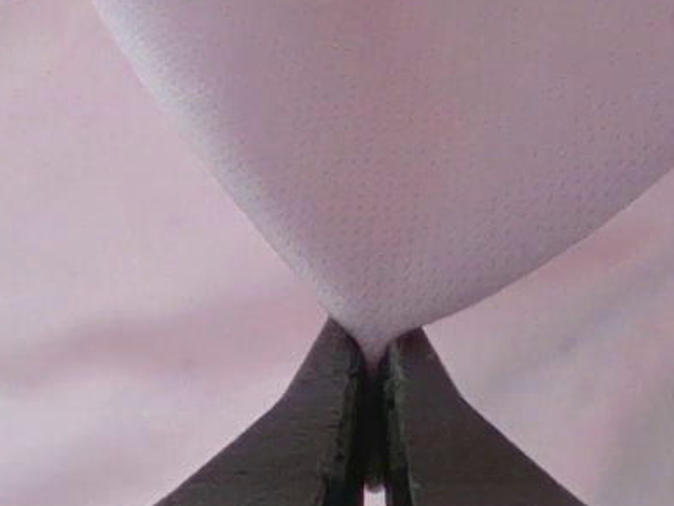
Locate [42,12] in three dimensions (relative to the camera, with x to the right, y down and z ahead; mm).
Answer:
(-76, -63, 289)

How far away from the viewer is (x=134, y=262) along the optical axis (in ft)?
1.009

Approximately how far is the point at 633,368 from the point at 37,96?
0.555 ft

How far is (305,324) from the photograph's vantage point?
0.296m

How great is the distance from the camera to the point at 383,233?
15.3 centimetres

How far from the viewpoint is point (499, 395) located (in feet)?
0.923

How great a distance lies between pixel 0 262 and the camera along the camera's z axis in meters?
0.324

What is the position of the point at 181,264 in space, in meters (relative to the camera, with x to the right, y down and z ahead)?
(-0.041, 0.003, 0.303)

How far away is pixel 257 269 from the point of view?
0.295 m

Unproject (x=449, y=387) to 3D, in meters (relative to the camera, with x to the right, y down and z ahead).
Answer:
(0.011, 0.013, 0.111)

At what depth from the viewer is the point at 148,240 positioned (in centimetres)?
30.3

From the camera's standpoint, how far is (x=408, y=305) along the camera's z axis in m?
0.145

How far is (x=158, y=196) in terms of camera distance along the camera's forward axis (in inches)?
11.71
